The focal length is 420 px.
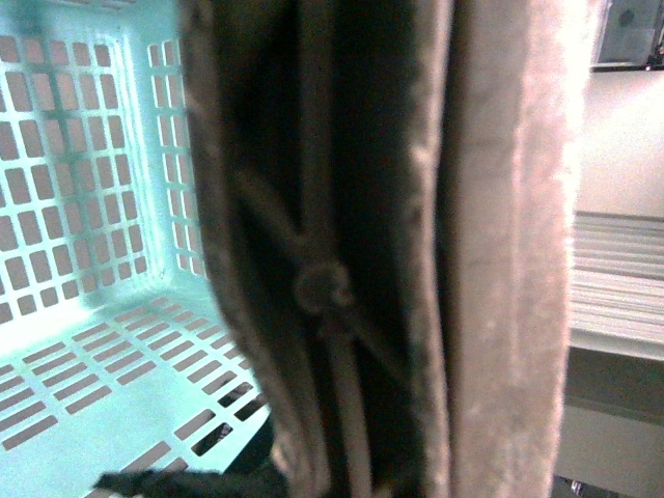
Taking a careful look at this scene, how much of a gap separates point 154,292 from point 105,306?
3.7 cm

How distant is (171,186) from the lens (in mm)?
313

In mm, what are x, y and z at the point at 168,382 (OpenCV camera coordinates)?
(-103, 81, 261)

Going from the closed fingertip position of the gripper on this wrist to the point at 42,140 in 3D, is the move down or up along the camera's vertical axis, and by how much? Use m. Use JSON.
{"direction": "up", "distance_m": 0.093}

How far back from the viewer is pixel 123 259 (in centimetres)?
32.2

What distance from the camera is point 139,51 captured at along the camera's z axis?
0.278m

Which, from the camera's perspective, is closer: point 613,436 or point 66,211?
point 613,436

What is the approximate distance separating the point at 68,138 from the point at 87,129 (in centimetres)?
1.4

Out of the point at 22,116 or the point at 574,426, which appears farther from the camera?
the point at 22,116

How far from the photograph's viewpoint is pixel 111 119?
11.29 inches

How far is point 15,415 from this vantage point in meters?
0.233

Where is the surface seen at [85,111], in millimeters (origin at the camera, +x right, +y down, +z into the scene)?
(-164, -95, 273)

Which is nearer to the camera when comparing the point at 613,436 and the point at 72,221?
the point at 613,436

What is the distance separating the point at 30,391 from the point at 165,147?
0.594ft

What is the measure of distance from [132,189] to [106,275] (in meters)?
0.069

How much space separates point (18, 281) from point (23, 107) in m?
0.110

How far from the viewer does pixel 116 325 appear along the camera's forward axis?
0.305 metres

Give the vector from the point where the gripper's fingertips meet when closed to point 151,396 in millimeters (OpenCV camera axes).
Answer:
(-118, 65, 150)

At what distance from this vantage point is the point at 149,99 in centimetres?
29.2

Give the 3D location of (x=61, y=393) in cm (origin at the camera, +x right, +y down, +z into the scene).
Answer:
(-16.3, 8.4, 24.8)

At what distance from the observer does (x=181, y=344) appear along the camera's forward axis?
0.290m

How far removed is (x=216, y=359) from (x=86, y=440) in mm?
84

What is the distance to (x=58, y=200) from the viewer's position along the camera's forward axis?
27.4 cm

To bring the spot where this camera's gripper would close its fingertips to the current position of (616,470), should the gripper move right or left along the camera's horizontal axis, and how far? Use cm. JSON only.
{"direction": "right", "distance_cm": 3.2}

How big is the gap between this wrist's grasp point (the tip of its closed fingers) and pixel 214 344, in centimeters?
21.4
